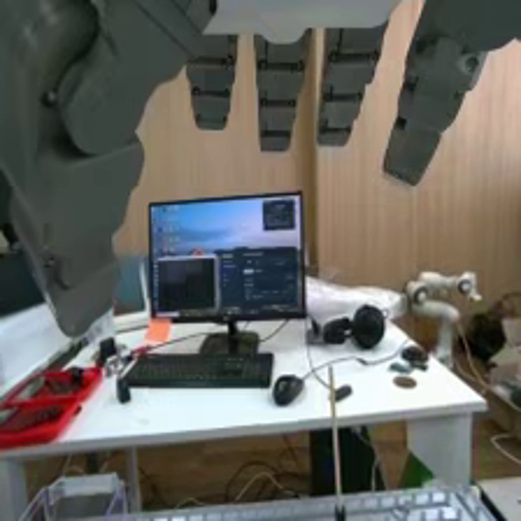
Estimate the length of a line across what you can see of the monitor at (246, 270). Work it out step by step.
Physical size ≈ 52.0 cm
Endpoints: (150, 270), (303, 270)
Size in pixels = 303 − 150 = 153 px
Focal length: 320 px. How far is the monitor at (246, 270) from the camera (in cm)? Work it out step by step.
Depth = focal length × physical size / size in pixels = 320 × 52.0 / 153 = 108.8 cm
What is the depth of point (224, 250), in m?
1.067
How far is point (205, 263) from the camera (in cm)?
107.2
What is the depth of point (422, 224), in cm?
258.4
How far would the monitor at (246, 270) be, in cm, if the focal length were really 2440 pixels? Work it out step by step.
Depth = focal length × physical size / size in pixels = 2440 × 52.0 / 153 = 829.3 cm
